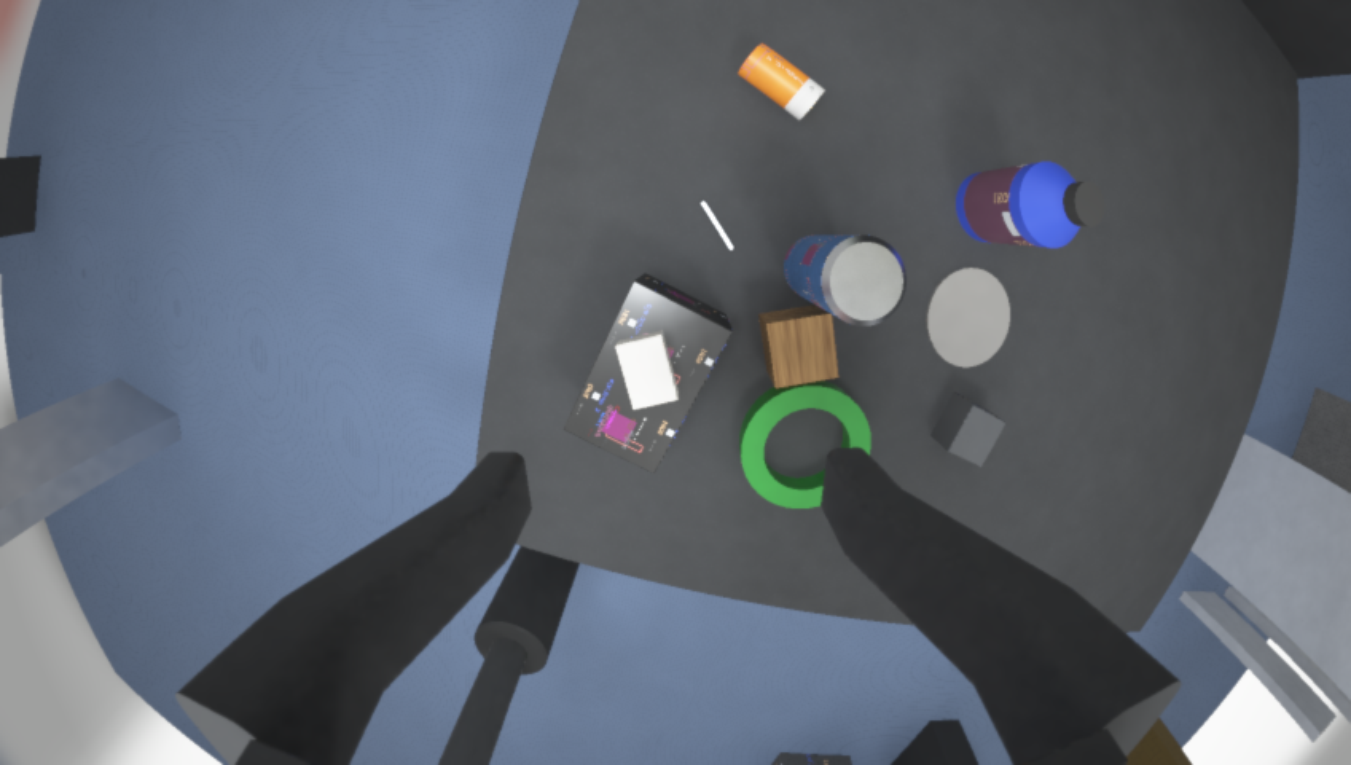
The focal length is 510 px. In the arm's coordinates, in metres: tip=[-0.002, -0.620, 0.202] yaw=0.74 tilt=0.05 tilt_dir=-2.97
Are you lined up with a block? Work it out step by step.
Block: at (647, 370)
Spot straight below the gripper: (689, 318)
Error right in the picture ≈ -0.027 m
Error up in the picture ≈ -0.031 m
Picture right, in the arm's axes = (cos(yaw), sin(yaw)) = (cos(0.74), sin(0.74)) = (0.738, 0.674)
Picture up, in the arm's axes = (-sin(yaw), cos(yaw)) = (-0.674, 0.738)
Move = error right · picture right + error up · picture up = -0.027 · (0.738, 0.674) + (-0.031) · (-0.674, 0.738) = (0.001, -0.041) m
New position = tip + move = (-0.002, -0.620) + (0.001, -0.041) = (-0.001, -0.661) m
Length of the move = √(0.001² + (-0.041)²) = 0.041 m
Lined up (within 0.02 m)? 0.041 ≥ 0.02, so no
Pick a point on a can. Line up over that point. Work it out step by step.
Can: at (848, 276)
Spot straight below the gripper: (689, 318)
Error right in the picture ≈ 0.090 m
Error up in the picture ≈ 0.033 m
Picture right, in the arm's axes = (cos(yaw), sin(yaw)) = (cos(0.74), sin(0.74)) = (0.738, 0.674)
Picture up, in the arm's axes = (-sin(yaw), cos(yaw)) = (-0.674, 0.738)
Move = error right · picture right + error up · picture up = 0.090 · (0.738, 0.674) + 0.033 · (-0.674, 0.738) = (0.044, 0.085) m
New position = tip + move = (-0.002, -0.620) + (0.044, 0.085) = (0.042, -0.535) m
Length of the move = √(0.044² + 0.085²) = 0.096 m
Lined up to begin with (within 0.02 m)? 0.096 ≥ 0.02, so no
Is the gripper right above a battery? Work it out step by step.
Battery: at (781, 82)
Spot straight below the gripper: (689, 318)
Error right in the picture ≈ 0.071 m
Error up in the picture ≈ 0.175 m
Picture right, in the arm's axes = (cos(yaw), sin(yaw)) = (cos(0.74), sin(0.74)) = (0.738, 0.674)
Picture up, in the arm's axes = (-sin(yaw), cos(yaw)) = (-0.674, 0.738)
Move = error right · picture right + error up · picture up = 0.071 · (0.738, 0.674) + 0.175 · (-0.674, 0.738) = (-0.066, 0.177) m
New position = tip + move = (-0.002, -0.620) + (-0.066, 0.177) = (-0.068, -0.443) m
Length of the move = √((-0.066)² + 0.177²) = 0.189 m
Lined up (within 0.02 m)? 0.189 ≥ 0.02, so no
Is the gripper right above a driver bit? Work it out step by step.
Driver bit: at (717, 225)
Spot straight below the gripper: (689, 318)
Error right in the picture ≈ 0.023 m
Error up in the picture ≈ 0.063 m
Picture right, in the arm's axes = (cos(yaw), sin(yaw)) = (cos(0.74), sin(0.74)) = (0.738, 0.674)
Picture up, in the arm's axes = (-sin(yaw), cos(yaw)) = (-0.674, 0.738)
Move = error right · picture right + error up · picture up = 0.023 · (0.738, 0.674) + 0.063 · (-0.674, 0.738) = (-0.025, 0.062) m
New position = tip + move = (-0.002, -0.620) + (-0.025, 0.062) = (-0.027, -0.558) m
Length of the move = √((-0.025)² + 0.062²) = 0.067 m
Lined up (within 0.02 m)? 0.067 ≥ 0.02, so no
